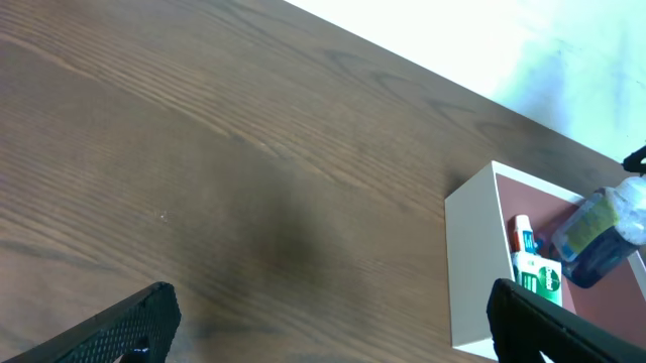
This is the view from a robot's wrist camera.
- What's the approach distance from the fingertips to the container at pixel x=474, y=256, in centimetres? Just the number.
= 21.5
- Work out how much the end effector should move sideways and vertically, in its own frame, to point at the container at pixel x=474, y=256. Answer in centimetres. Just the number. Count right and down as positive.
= (16.3, 15.8)
